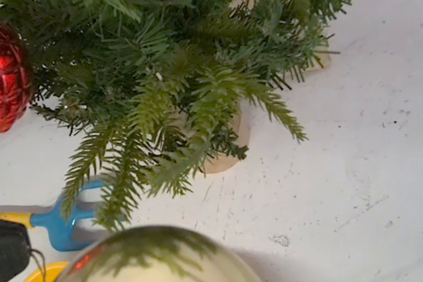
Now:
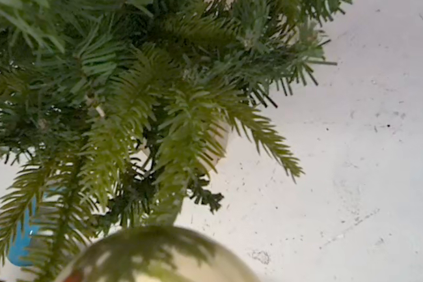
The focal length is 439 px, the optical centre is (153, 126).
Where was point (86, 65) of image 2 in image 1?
[144, 47]
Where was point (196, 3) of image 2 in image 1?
[223, 8]
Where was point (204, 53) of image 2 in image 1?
[231, 42]
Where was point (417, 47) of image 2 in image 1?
[419, 52]
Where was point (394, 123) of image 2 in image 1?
[400, 119]
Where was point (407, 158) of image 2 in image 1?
[412, 150]
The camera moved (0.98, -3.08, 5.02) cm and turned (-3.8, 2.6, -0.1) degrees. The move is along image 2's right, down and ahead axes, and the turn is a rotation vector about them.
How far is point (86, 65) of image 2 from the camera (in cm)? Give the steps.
In image 1: (144, 47)
Lens distortion: small, but non-square pixels can throw off triangulation
Depth by eye ≈ 16.9 cm
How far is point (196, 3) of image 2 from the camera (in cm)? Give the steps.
In image 1: (223, 8)
Lens distortion: small, but non-square pixels can throw off triangulation
Depth by eye ≈ 19.9 cm
